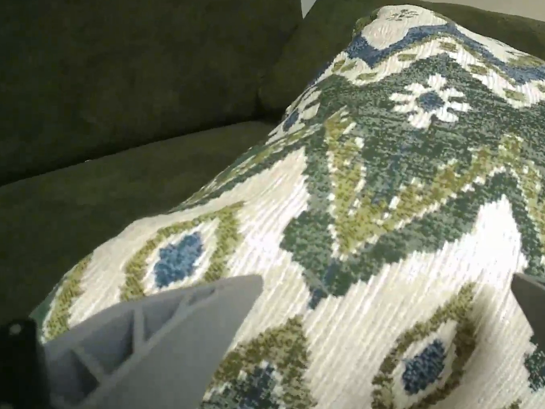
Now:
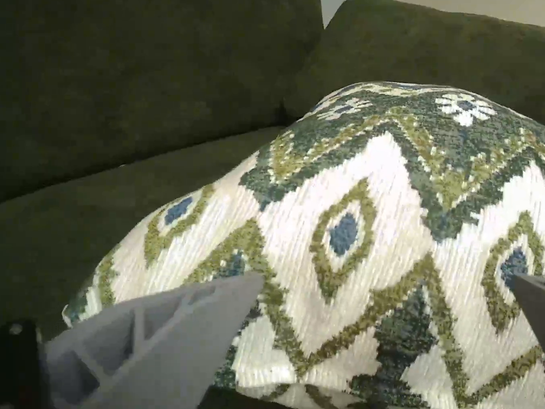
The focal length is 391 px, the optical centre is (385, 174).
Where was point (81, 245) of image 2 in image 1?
[46, 240]
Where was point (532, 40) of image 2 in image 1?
[516, 31]
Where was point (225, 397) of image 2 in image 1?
out of view
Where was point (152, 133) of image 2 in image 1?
[124, 125]
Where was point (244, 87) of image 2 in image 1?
[221, 77]
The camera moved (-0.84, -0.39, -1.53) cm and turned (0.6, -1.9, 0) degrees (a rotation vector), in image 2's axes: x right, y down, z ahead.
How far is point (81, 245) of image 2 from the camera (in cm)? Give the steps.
In image 1: (46, 240)
Lens distortion: too large to triangulate
Depth ≈ 34.0 cm
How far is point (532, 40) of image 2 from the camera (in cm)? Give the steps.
In image 1: (516, 31)
Lens distortion: small
Without the rotation = (516, 31) rotated by (-0.6, 1.9, 0) degrees = (530, 34)
Shift in y = 34 − 40 = -6 px, too small to triangulate
Depth ≈ 57.7 cm
